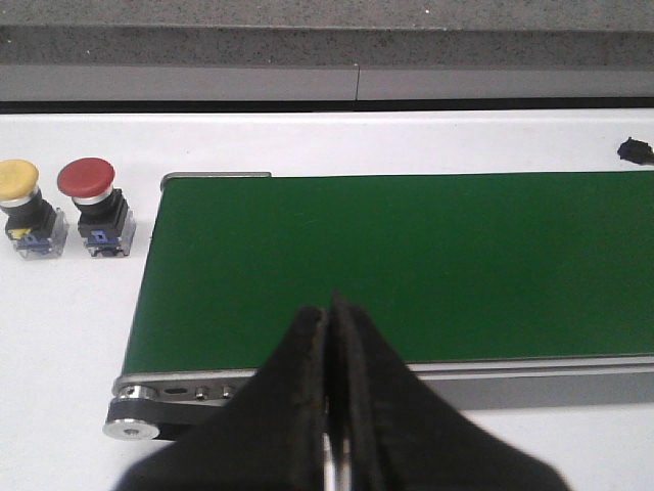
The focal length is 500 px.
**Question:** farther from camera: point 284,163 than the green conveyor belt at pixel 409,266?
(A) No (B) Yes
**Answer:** (B) Yes

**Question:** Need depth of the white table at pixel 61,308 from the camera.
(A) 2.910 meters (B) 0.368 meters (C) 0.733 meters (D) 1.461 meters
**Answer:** (B) 0.368 meters

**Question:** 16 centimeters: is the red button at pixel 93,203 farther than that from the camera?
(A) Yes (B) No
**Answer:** (A) Yes

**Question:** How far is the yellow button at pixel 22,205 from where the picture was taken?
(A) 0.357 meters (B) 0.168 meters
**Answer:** (A) 0.357 meters

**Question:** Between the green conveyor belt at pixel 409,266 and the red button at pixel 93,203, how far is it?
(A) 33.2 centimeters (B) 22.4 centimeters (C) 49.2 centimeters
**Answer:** (B) 22.4 centimeters

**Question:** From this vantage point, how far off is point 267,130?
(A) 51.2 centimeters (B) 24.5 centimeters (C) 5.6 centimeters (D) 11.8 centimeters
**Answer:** (A) 51.2 centimeters

